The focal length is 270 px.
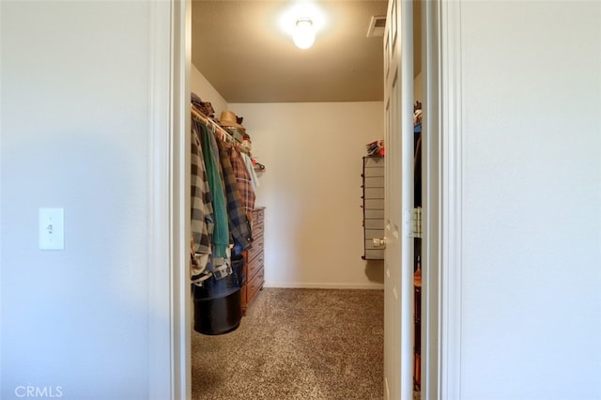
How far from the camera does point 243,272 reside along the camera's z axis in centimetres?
254

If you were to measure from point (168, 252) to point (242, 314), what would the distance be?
2.10 metres

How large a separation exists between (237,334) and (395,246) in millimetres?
1788

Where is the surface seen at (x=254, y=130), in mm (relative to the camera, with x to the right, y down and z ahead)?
(-596, -897, 3441)

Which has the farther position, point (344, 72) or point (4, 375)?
point (344, 72)

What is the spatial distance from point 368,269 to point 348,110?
2027 mm

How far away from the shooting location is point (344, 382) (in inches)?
65.0

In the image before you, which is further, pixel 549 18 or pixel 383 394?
pixel 383 394

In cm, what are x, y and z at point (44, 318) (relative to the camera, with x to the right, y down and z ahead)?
(-67, 31, 70)

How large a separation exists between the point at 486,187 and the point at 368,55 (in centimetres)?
200

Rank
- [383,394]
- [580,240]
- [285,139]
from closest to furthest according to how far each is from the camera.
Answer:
[580,240] < [383,394] < [285,139]

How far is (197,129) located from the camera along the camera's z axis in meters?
1.62

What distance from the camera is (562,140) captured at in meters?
0.66

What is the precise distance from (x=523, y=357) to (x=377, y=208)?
2.29 metres

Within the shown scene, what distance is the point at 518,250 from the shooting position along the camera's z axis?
663 millimetres

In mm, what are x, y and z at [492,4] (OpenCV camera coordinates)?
(476, -485, 666)

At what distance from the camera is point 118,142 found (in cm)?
70

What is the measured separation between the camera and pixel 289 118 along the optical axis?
3.41 metres

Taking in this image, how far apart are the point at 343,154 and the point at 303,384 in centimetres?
250

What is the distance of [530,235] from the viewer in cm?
66

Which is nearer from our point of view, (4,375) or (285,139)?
(4,375)

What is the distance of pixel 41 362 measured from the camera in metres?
0.71

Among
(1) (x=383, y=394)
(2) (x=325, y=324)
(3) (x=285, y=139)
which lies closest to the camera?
(1) (x=383, y=394)
